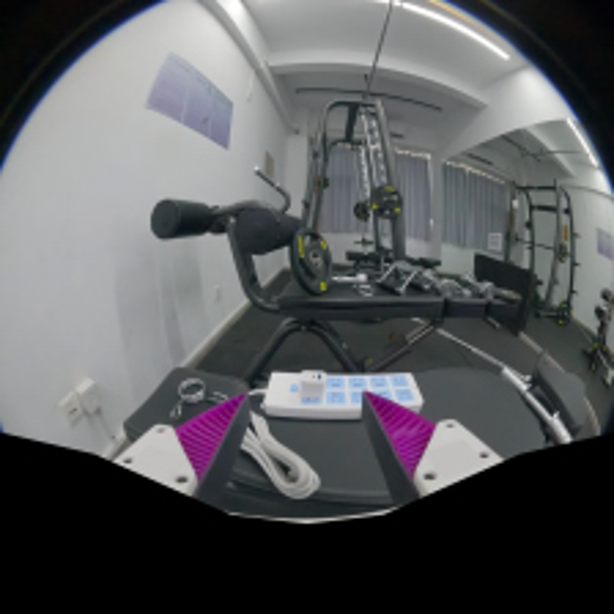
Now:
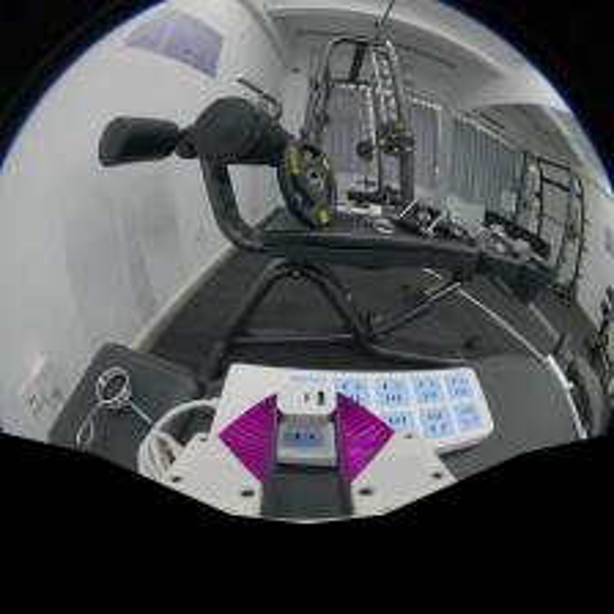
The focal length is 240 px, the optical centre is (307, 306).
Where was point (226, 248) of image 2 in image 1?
[239, 307]
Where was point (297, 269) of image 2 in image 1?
[304, 325]
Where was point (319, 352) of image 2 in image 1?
hidden
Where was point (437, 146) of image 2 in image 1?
[428, 197]
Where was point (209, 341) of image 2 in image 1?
hidden
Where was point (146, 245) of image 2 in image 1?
[178, 301]
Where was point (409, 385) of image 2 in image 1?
[367, 379]
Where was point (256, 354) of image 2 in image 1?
hidden
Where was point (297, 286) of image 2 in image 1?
[304, 338]
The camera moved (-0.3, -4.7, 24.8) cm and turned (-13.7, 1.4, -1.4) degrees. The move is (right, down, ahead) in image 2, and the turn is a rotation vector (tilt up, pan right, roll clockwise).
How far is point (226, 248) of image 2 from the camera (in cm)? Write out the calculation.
Match in image 1: (239, 307)
Lens distortion: small
Corrected for the turn = (239, 307) rotated by (13.7, -1.4, 1.4) degrees = (231, 247)
Shift in x = 231 − 226 = 5 px, too small to triangulate
Depth by eye ≈ 188.3 cm
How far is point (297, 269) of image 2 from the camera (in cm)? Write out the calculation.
Match in image 1: (304, 325)
Lens distortion: small
Corrected for the turn = (304, 325) rotated by (13.7, -1.4, 1.4) degrees = (298, 267)
Shift in y = 267 − 269 = -2 px, too small to triangulate
Depth by eye ≈ 74.6 cm
